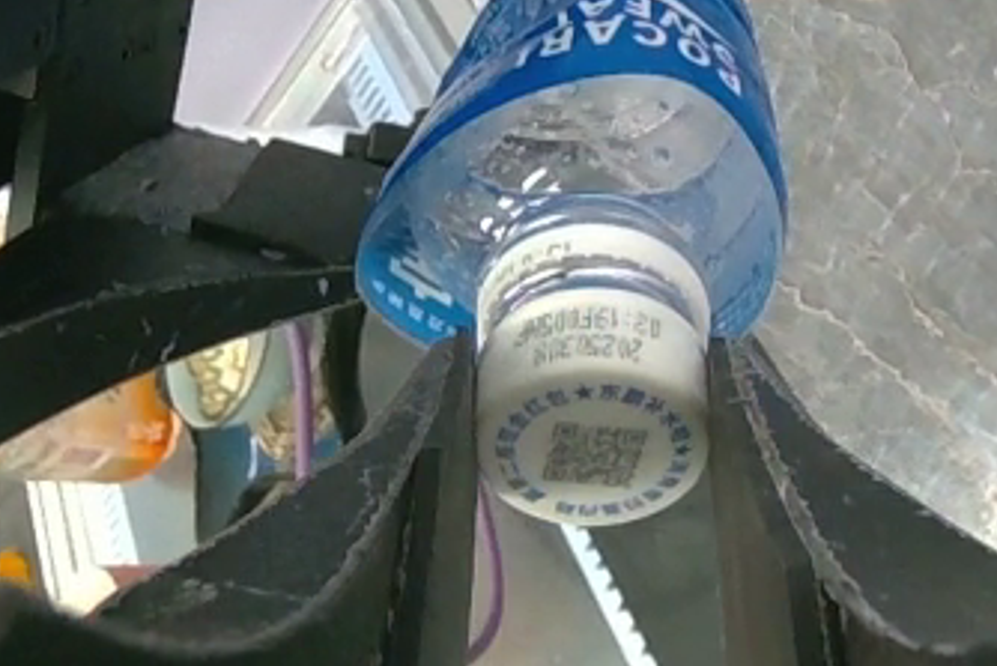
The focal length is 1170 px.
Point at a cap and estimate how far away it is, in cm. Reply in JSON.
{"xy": [592, 374], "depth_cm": 13.3}
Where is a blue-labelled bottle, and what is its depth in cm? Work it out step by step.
Pixel: (583, 195)
Opposite edges: (410, 143), (770, 281)
Apparent size = √((770 - 410)² + (281 - 143)²) = 386 px
True size ≈ 5.7 cm
Distance = focal length × true size / apparent size = 1170 × 5.7 / 386 = 17.3 cm
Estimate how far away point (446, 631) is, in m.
0.085
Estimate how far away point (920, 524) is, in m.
0.086
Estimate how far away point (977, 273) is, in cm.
44.5
